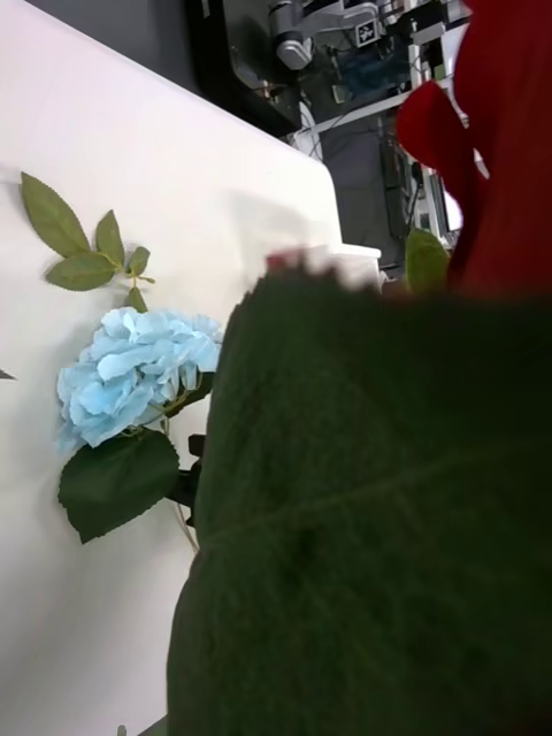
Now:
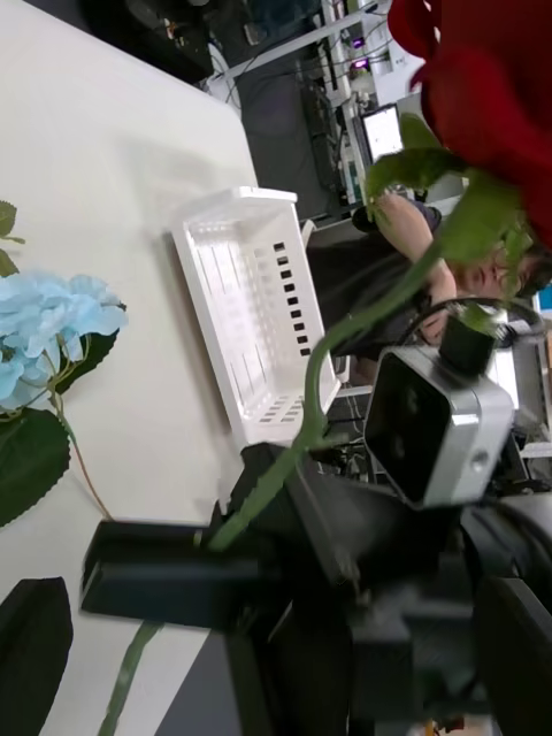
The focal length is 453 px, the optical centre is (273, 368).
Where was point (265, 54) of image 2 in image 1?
[350, 114]
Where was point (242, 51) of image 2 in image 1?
[328, 108]
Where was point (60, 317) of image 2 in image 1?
[185, 352]
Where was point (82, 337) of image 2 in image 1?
[198, 370]
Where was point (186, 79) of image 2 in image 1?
[276, 133]
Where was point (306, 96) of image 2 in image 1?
[384, 150]
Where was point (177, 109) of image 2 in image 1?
[280, 168]
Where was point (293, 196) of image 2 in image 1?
[377, 252]
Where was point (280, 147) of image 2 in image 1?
[355, 198]
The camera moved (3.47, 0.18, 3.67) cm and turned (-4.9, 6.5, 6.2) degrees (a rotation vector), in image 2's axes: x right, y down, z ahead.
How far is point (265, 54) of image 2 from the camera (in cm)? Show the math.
Match in image 1: (350, 114)
Lens distortion: small
Without the rotation = (350, 114) rotated by (4.9, -6.5, -6.2) degrees = (270, 59)
Parallax in x = 270 - 265 = 5 px, too small to triangulate
Estimated depth ~ 246.1 cm
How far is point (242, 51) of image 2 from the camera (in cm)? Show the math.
Match in image 1: (328, 108)
Lens distortion: too large to triangulate
Estimated depth ~ 300.9 cm
